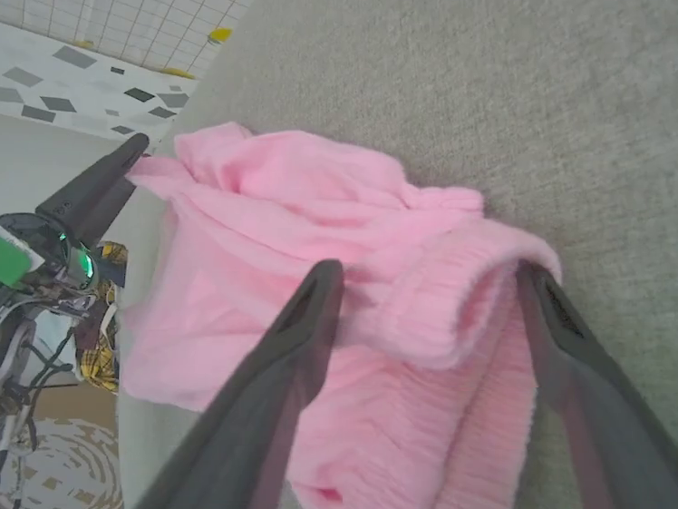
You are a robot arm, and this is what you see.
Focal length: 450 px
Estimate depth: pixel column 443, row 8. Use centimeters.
14.0
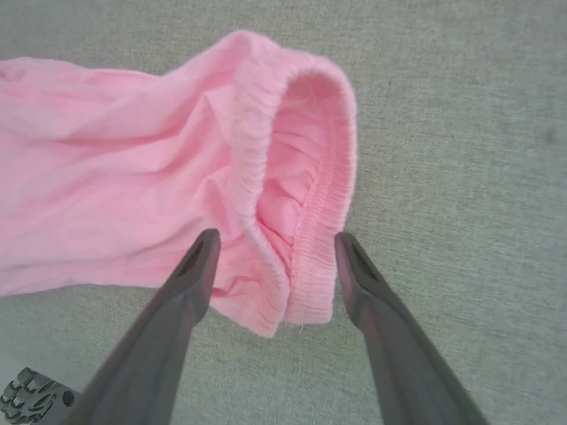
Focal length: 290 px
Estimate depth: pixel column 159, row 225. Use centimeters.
14.9
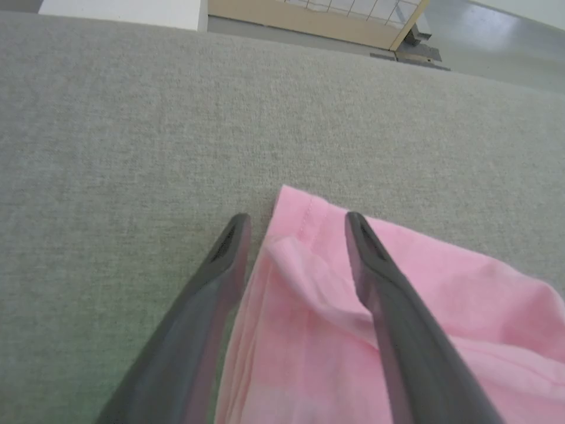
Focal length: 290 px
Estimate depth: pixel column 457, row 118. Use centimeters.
20.8
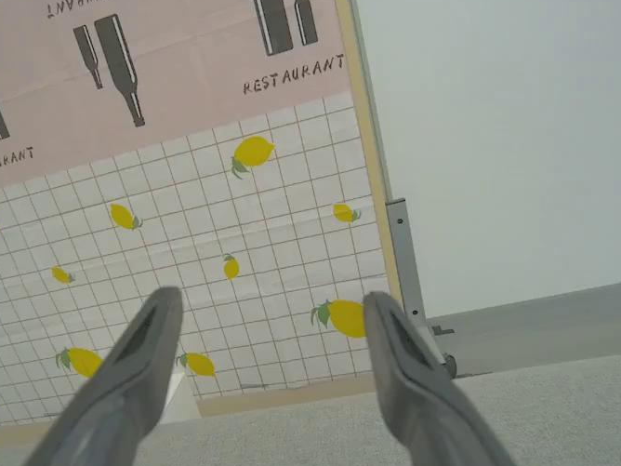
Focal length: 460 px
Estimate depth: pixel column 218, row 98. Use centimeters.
78.7
